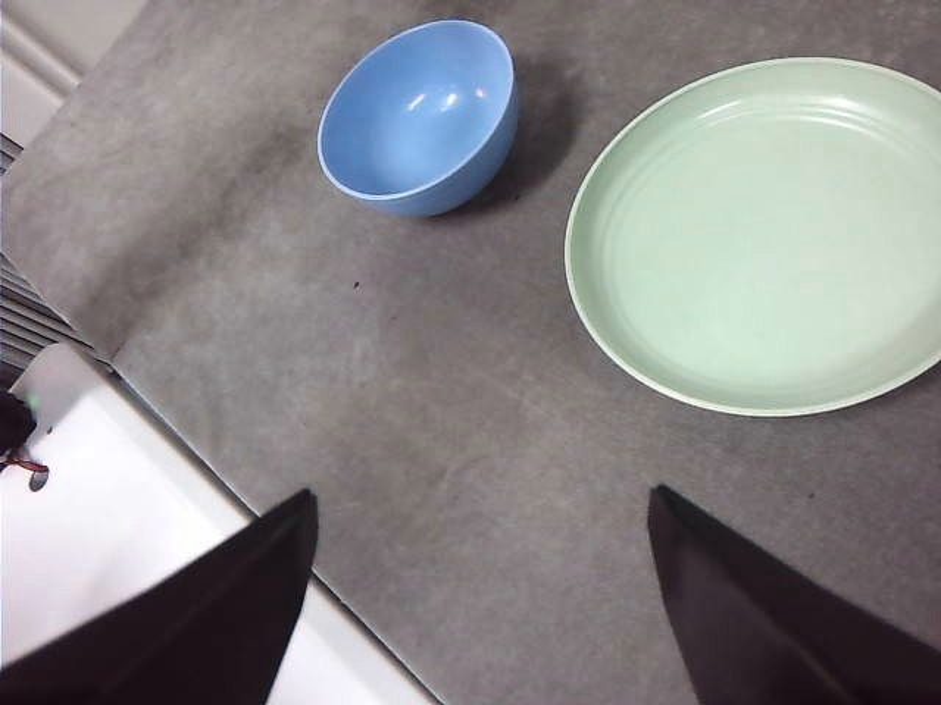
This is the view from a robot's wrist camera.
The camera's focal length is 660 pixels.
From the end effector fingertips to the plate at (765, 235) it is 281 millimetres.
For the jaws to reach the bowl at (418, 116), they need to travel 45 millimetres to the left, 57 millimetres up and 391 millimetres forward.
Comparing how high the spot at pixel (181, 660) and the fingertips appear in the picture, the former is lower.
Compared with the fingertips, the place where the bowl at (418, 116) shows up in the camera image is higher.
